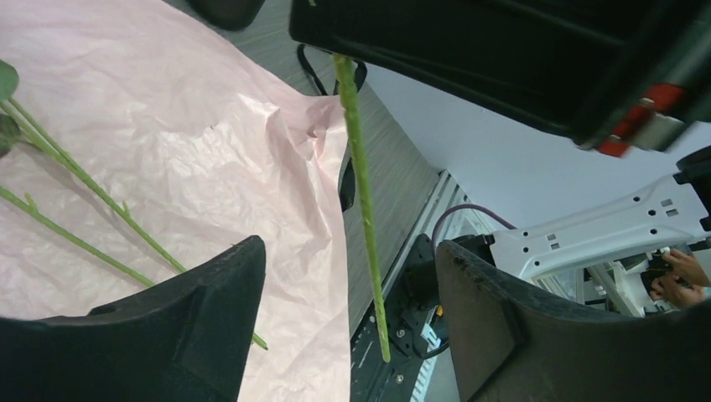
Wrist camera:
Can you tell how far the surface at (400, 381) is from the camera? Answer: 18 in.
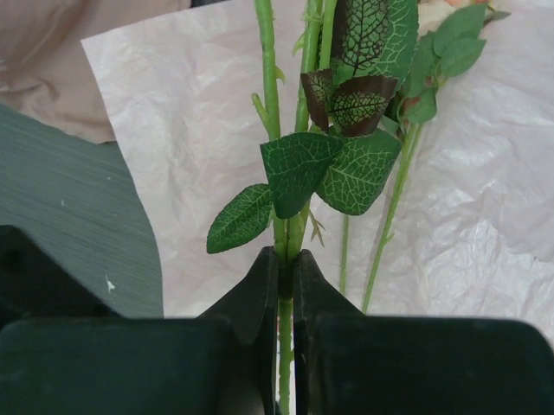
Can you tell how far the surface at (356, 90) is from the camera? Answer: 4 in.
